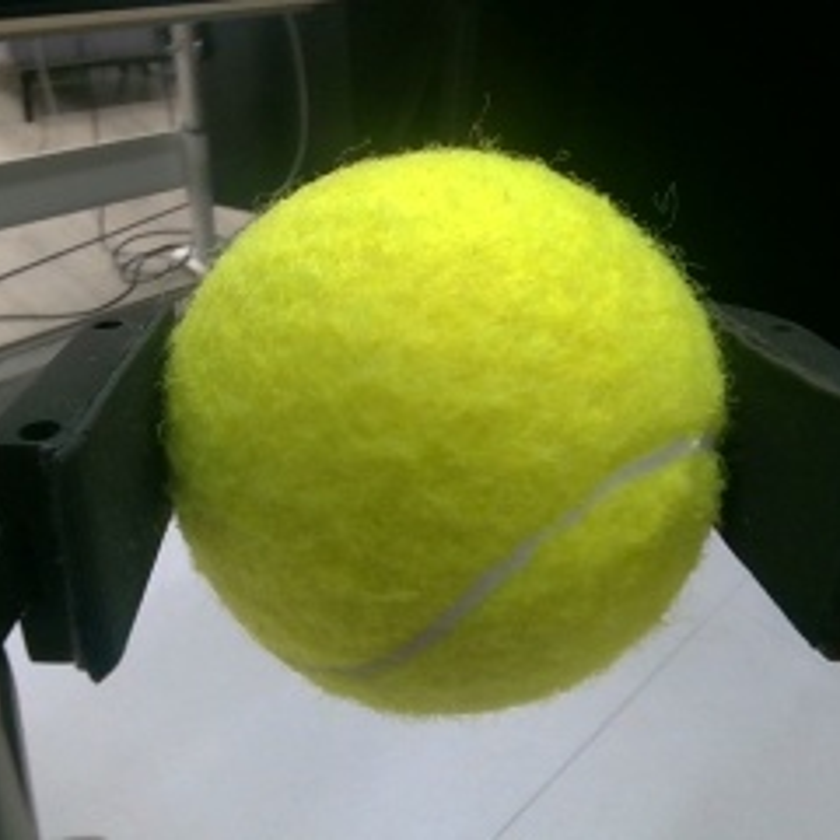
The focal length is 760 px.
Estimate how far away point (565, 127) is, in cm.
149.4
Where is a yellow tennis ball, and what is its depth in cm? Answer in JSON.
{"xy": [449, 383], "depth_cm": 7.7}
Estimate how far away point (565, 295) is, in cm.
8.0
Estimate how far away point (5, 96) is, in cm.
377.6
